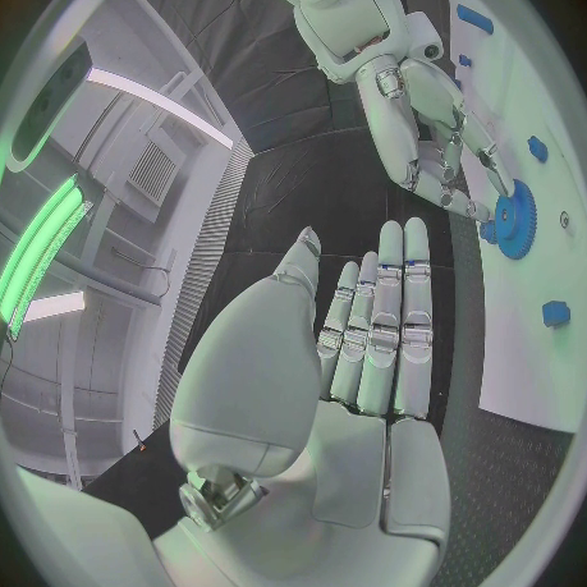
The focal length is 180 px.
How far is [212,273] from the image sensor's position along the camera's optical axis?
117.4 cm

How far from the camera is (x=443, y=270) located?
538 millimetres

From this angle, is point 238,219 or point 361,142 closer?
point 361,142

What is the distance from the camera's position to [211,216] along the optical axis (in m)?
1.374

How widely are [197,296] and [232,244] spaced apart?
16.66 inches

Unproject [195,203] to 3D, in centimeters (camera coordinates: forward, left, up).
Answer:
(165.9, 107.5, 78.8)

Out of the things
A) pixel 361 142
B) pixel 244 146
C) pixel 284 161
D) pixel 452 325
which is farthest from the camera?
pixel 244 146

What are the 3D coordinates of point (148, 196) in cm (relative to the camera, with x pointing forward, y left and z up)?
(152.3, 168.6, 91.8)

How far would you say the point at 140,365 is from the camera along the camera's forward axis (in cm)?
147.8

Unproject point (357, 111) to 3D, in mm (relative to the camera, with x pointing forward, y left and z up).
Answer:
(750, -357, 820)

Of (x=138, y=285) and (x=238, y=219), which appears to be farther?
(x=138, y=285)

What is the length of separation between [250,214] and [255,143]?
508mm

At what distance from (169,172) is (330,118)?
194.7 cm

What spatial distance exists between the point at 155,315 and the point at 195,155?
69.62 inches

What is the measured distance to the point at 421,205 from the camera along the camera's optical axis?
61.6 cm

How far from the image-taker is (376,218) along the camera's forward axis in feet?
2.303

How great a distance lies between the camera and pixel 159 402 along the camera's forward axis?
116.8cm

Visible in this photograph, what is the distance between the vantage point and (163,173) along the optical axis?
1586 millimetres

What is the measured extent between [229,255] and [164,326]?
1007 millimetres

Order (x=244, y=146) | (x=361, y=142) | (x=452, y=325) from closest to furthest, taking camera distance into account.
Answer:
(x=452, y=325) < (x=361, y=142) < (x=244, y=146)

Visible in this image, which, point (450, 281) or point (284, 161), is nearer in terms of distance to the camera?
point (450, 281)

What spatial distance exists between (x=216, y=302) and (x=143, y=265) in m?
1.543

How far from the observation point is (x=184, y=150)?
1826mm
